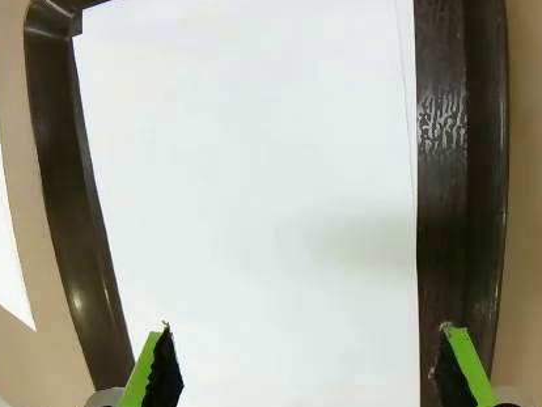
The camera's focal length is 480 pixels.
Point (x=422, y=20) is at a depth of 0.17m.
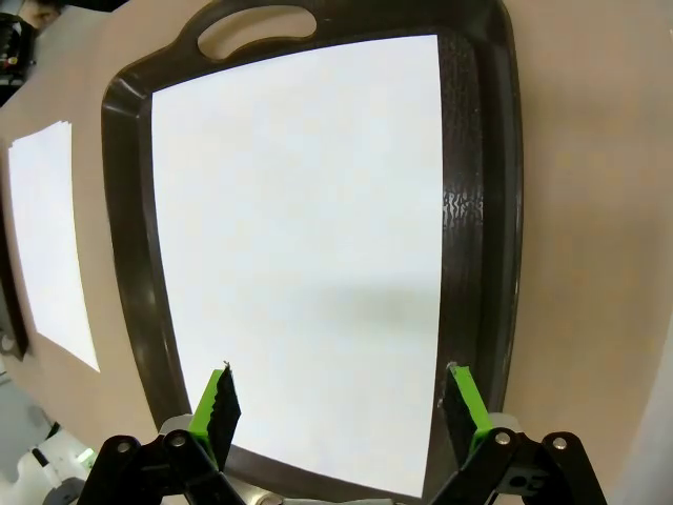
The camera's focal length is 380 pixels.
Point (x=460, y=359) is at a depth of 0.20m.
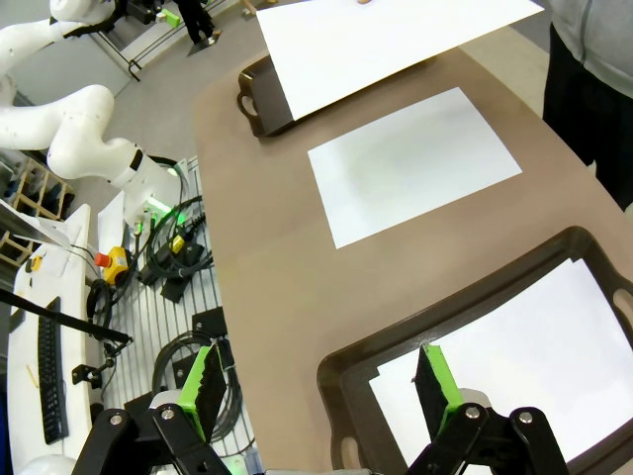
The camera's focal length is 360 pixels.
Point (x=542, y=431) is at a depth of 0.07m.
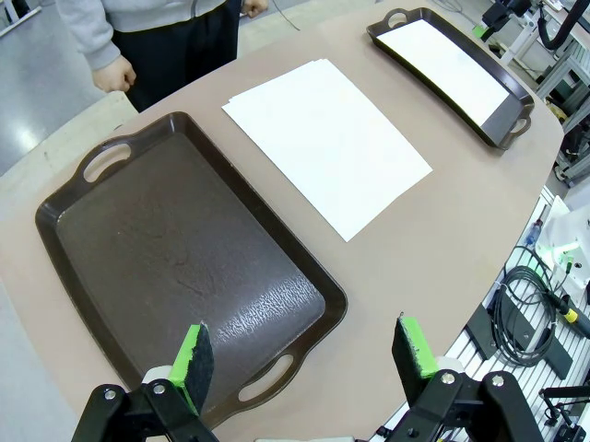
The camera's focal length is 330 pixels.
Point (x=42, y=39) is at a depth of 1.44m.
